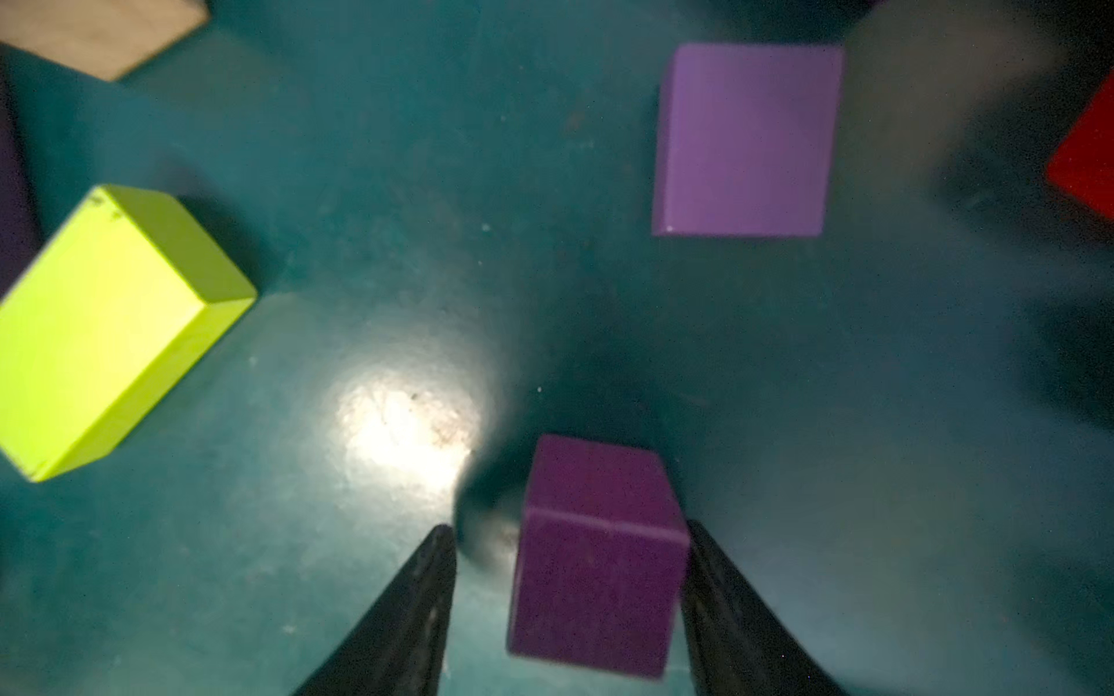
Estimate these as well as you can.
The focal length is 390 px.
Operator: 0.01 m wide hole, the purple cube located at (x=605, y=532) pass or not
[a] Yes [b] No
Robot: b
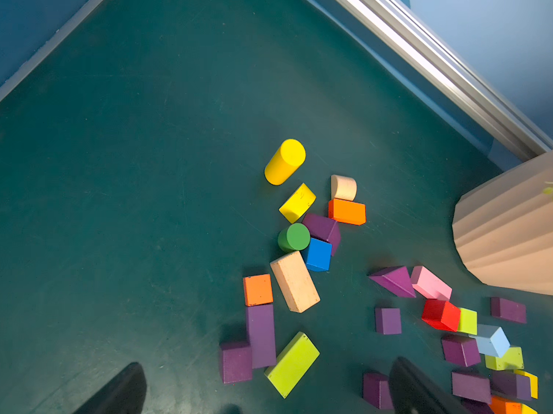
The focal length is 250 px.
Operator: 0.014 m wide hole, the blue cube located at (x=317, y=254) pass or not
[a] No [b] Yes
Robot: a
